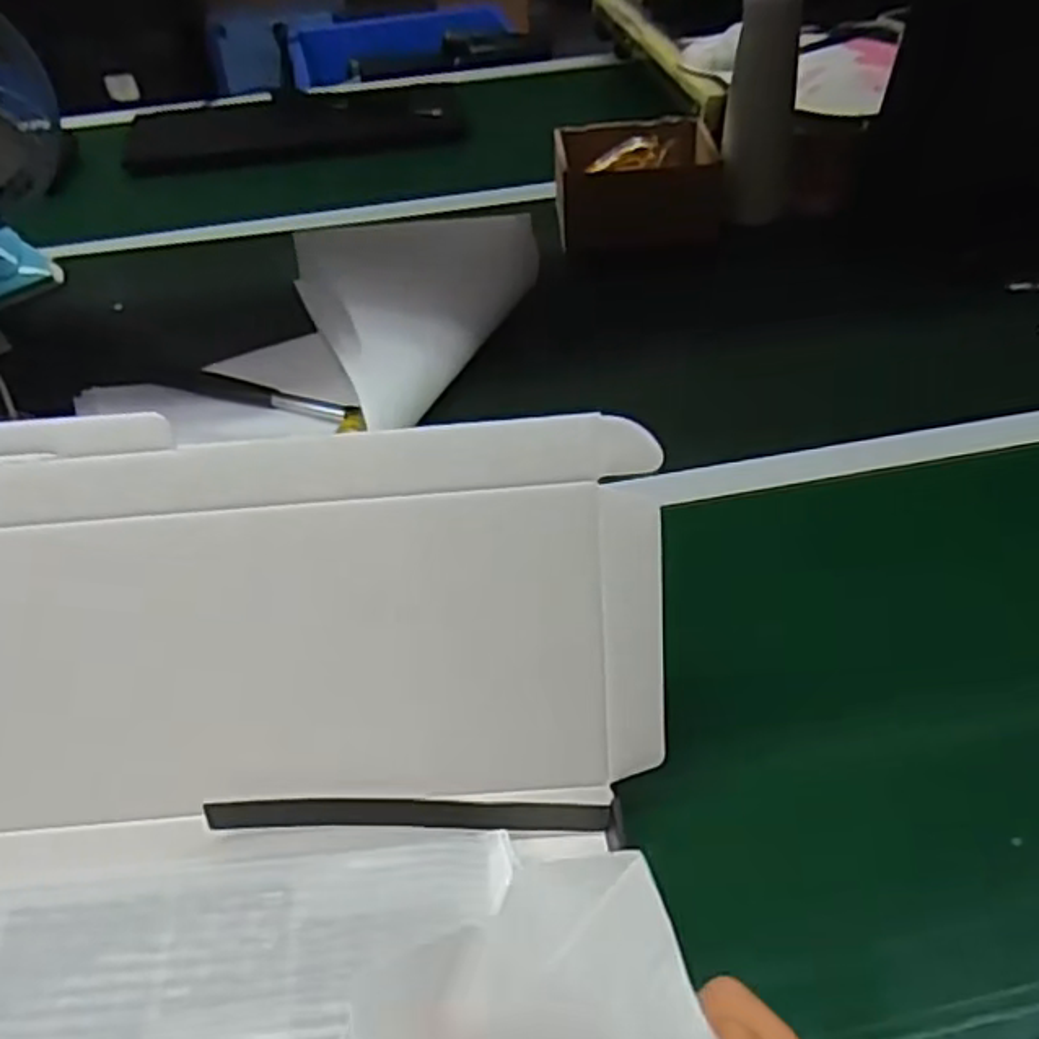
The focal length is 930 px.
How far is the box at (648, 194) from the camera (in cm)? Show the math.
Endpoints: (556, 185), (723, 186)
Real size ≈ 17.2 cm
Size in pixels = √((723 − 556)² + (186 − 185)²) = 167 px
Depth = focal length × real size ÷ size in pixels = 930 × 17.2 ÷ 167 = 95.8 cm
